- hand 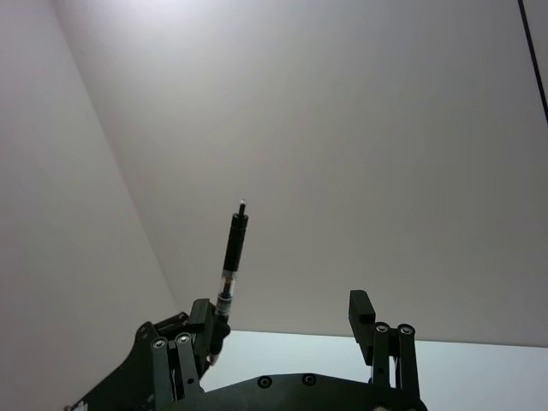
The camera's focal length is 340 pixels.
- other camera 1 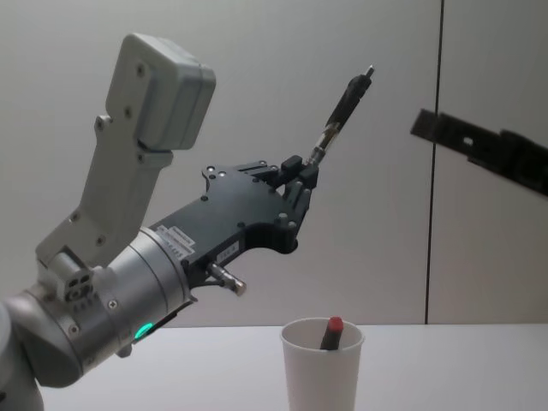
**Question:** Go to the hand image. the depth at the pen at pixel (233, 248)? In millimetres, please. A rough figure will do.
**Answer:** 241 millimeters.

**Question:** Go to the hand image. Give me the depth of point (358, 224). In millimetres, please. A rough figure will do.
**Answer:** 611 millimeters.

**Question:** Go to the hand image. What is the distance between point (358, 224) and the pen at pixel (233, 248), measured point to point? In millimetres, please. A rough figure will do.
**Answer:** 413 millimeters.

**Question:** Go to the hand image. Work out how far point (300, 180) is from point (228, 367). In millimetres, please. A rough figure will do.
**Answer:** 458 millimeters.

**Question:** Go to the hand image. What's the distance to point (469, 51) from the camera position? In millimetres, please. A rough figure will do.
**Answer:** 434 millimeters.

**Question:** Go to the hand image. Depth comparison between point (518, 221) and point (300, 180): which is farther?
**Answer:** Point (300, 180).

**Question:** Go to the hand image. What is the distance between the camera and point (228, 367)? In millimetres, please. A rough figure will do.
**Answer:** 765 millimeters.

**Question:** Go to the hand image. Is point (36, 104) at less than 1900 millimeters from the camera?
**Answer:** Yes.

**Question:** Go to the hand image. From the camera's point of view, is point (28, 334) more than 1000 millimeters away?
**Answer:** No.

